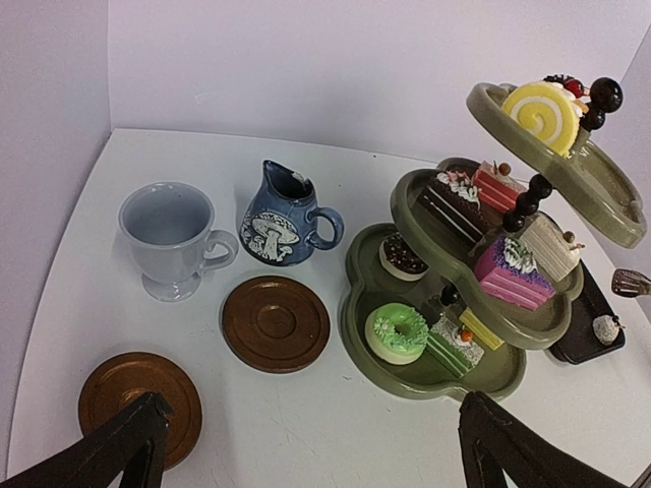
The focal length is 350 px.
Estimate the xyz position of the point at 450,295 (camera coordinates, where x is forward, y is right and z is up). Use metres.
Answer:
(0.388, 0.162, -0.069)

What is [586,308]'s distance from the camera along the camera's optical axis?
0.493 m

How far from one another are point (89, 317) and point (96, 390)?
0.274 feet

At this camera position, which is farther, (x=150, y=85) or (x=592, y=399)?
(x=150, y=85)

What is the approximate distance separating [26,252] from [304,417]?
31.3 cm

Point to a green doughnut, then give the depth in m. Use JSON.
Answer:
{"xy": [397, 331], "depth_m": 0.342}

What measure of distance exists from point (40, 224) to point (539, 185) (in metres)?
0.497

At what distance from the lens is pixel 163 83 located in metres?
0.497

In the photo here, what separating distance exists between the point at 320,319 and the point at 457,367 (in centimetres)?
15.9

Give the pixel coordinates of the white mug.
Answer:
(168, 237)

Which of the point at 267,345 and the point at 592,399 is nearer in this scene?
the point at 267,345

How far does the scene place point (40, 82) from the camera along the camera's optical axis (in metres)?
0.245

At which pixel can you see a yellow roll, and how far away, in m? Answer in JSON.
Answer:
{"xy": [539, 111], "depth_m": 0.209}

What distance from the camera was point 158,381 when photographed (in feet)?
0.863

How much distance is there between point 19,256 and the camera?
24.7 cm

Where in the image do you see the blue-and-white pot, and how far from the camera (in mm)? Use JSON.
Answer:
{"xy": [283, 216], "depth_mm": 366}

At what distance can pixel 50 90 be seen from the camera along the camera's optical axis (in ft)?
0.890

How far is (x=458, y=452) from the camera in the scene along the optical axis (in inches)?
11.13

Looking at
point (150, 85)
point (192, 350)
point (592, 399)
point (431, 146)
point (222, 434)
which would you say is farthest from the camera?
point (431, 146)

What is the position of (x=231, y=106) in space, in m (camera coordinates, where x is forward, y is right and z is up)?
(0.555, -0.143, 0.227)

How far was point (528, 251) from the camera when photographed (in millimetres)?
256
